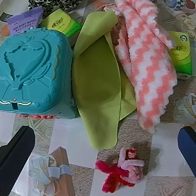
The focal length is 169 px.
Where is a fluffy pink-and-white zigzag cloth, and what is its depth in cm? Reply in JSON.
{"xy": [142, 66], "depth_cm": 17.4}
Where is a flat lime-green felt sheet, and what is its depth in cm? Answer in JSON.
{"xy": [98, 80], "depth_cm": 18.8}
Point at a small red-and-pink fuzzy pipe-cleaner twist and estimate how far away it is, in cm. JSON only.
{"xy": [120, 170], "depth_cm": 15.9}
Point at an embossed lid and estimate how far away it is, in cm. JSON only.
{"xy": [30, 74], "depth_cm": 13.3}
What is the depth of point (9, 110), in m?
0.132
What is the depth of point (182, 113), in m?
0.197
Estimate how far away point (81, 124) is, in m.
0.204
